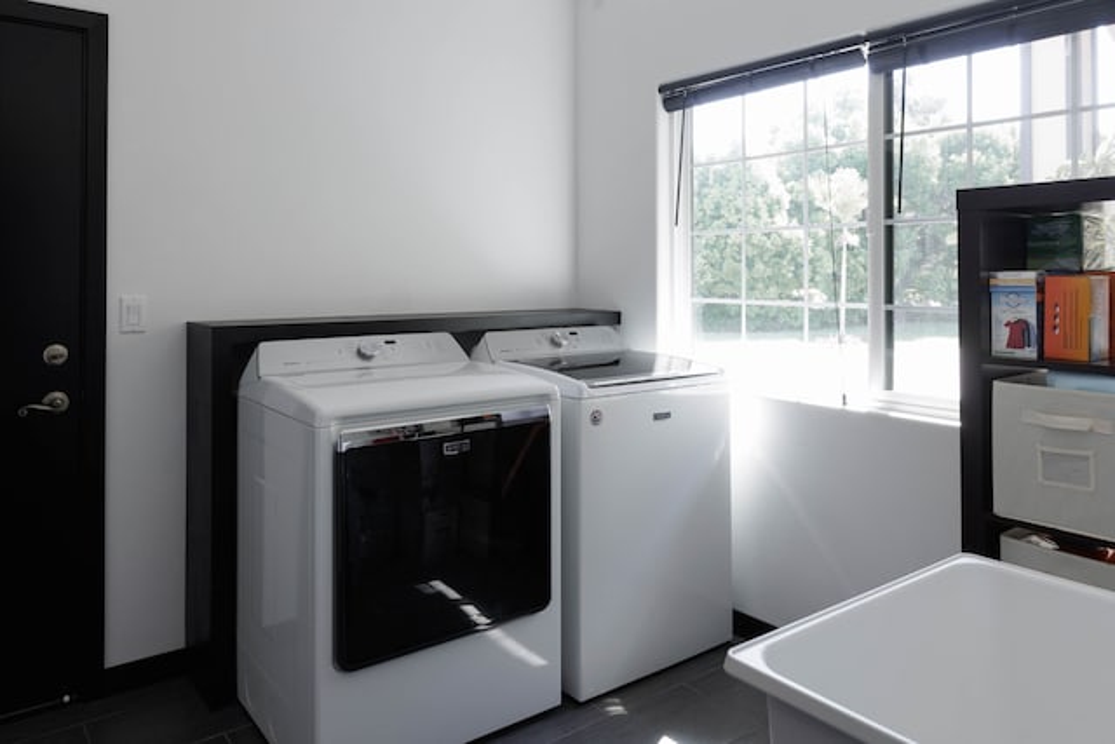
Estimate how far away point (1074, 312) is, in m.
1.886
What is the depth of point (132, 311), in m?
2.602
